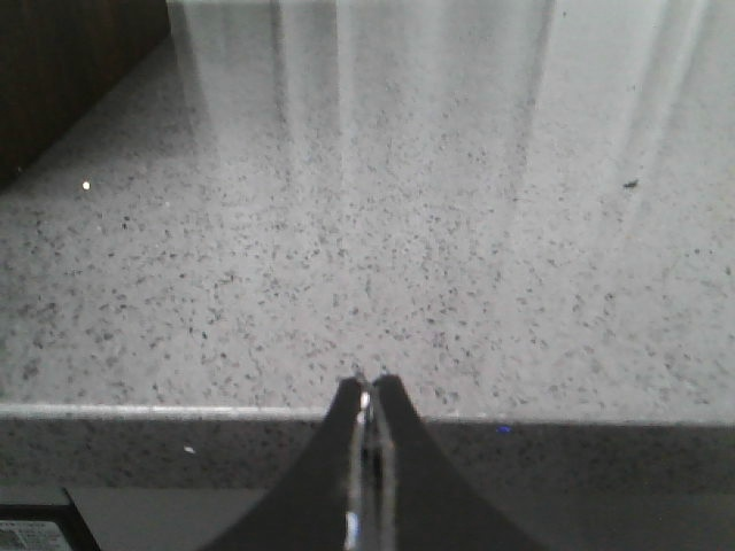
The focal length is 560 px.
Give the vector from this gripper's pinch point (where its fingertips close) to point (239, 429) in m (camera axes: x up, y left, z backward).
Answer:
(-0.017, 0.039, -0.047)

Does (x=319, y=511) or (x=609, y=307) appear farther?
(x=609, y=307)

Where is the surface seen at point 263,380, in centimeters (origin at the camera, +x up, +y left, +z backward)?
(-3.6, 3.3, -17.3)

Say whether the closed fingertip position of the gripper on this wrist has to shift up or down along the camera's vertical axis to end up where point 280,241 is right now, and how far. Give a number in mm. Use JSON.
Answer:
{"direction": "up", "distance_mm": 41}

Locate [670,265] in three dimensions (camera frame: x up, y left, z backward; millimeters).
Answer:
(-1, -116, -220)

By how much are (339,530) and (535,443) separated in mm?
115

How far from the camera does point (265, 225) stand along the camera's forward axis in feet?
0.783

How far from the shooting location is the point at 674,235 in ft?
0.775

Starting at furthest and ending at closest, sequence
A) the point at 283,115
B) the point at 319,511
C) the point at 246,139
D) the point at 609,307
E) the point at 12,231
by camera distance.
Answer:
the point at 283,115
the point at 246,139
the point at 12,231
the point at 609,307
the point at 319,511

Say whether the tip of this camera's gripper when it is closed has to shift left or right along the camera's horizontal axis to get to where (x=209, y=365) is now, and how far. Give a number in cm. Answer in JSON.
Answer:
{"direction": "left", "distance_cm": 5.2}

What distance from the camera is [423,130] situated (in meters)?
0.318

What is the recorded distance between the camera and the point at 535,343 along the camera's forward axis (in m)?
0.186

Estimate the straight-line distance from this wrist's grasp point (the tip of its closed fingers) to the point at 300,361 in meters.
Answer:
0.066

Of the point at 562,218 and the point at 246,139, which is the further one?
the point at 246,139

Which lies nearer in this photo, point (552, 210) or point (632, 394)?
point (632, 394)

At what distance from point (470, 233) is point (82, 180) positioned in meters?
0.181

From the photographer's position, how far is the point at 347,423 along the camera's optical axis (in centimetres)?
9.1

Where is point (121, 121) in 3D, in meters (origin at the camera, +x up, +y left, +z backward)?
(0.080, 0.141, -0.319)

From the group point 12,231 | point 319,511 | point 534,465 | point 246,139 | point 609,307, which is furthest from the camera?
point 246,139

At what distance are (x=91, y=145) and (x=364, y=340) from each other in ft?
0.655

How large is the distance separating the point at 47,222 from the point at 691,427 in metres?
0.249

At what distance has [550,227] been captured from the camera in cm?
24.0

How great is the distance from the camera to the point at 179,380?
172mm

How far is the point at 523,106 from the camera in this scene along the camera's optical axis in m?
0.347

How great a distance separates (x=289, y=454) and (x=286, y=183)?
138mm

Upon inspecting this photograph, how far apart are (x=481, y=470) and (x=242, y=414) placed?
0.073 m

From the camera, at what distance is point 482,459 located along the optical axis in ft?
0.554
